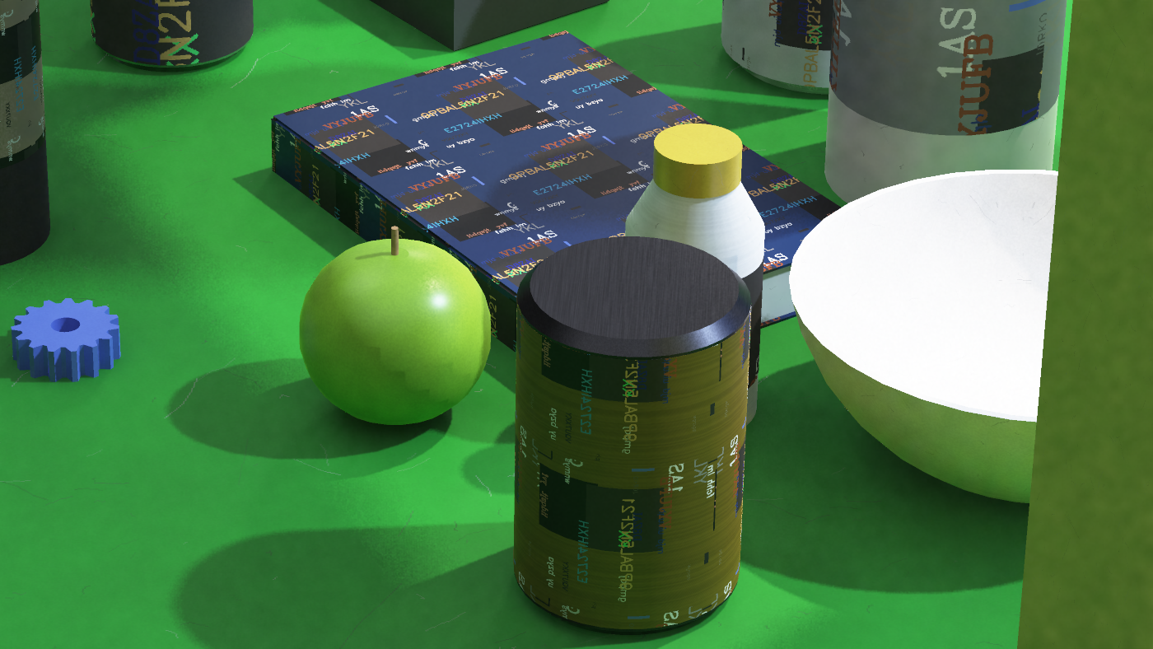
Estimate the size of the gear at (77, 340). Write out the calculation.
True size ≈ 3.8 cm
Edges: (12, 340), (119, 340)
Size in the image = 119 - 12 = 107 px
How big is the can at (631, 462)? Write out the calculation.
True size ≈ 12.7 cm
Edges: (629, 634), (634, 236)
Size in the image = √((634 - 629)² + (634 - 236)²) = 398 px
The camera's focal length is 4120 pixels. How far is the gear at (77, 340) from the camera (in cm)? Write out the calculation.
Distance from the camera = focal length · true size / size in the image = 4120 · 3.8 / 107 = 146.3 cm
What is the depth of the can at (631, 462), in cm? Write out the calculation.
Distance from the camera = focal length · true size / size in the image = 4120 · 12.7 / 398 = 131.5 cm
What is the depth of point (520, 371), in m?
1.30
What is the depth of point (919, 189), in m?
1.47
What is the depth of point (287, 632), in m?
1.32
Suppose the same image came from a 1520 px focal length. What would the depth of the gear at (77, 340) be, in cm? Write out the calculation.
Distance from the camera = focal length · true size / size in the image = 1520 · 3.8 / 107 = 54.0 cm
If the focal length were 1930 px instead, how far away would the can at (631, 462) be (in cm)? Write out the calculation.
Distance from the camera = focal length · true size / size in the image = 1930 · 12.7 / 398 = 61.6 cm
